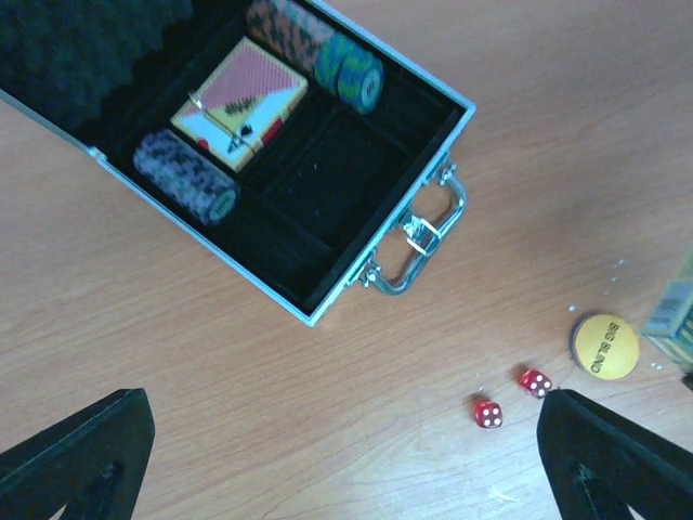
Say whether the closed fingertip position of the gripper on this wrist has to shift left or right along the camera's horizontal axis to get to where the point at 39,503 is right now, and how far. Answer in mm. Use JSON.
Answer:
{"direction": "left", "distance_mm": 46}

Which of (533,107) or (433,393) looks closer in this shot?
(433,393)

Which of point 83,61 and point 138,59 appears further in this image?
point 138,59

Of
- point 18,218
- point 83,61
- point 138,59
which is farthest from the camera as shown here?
point 18,218

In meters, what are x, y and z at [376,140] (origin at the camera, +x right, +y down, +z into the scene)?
(0.027, -0.096, 0.335)

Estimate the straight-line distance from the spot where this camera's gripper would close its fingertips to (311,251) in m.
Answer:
0.224

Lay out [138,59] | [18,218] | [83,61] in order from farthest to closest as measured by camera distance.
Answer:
[18,218]
[138,59]
[83,61]

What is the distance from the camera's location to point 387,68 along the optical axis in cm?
33.2

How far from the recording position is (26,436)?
314mm

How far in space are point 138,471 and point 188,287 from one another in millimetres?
254

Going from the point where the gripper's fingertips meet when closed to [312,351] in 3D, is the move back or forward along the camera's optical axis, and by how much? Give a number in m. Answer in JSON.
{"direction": "forward", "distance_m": 0.226}

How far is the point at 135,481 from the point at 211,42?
324 millimetres

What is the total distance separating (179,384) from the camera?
0.319 m

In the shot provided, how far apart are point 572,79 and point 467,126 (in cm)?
10.1

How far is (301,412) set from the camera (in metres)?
0.315

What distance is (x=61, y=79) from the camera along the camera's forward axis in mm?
253

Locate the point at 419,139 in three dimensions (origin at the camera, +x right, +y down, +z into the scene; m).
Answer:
(0.060, -0.095, 0.327)

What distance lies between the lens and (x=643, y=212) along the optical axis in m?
0.336

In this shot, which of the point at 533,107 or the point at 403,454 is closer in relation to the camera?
the point at 403,454

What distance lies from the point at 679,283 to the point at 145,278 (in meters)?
0.348

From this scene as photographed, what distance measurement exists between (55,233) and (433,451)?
0.341 metres

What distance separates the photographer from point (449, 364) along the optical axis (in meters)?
0.319

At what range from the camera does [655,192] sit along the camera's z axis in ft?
1.110

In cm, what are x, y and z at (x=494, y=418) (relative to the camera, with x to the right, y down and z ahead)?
(10.7, 11.0, 29.7)

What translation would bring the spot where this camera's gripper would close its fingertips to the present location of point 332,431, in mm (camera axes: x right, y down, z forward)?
(-8, 91, 217)

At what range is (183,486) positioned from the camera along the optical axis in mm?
307

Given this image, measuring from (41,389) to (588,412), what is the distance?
372mm
